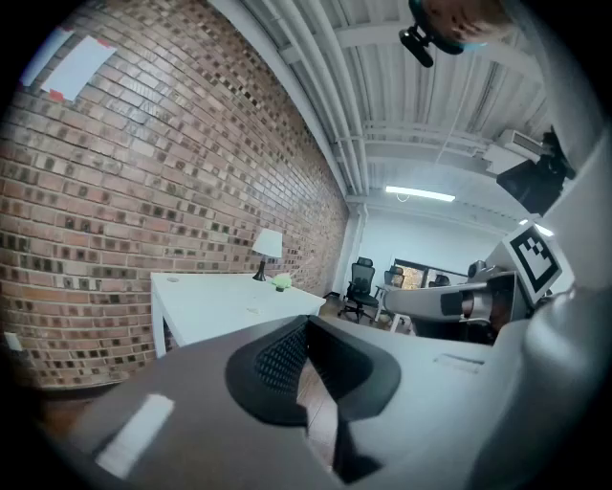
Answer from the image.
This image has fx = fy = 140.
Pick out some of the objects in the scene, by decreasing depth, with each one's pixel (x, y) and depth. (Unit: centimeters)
1. black office chair: [394, 277], 282.0 cm
2. black office chair: [360, 286], 268.1 cm
3. white table lamp: [269, 243], 91.2 cm
4. green object: [282, 281], 86.1 cm

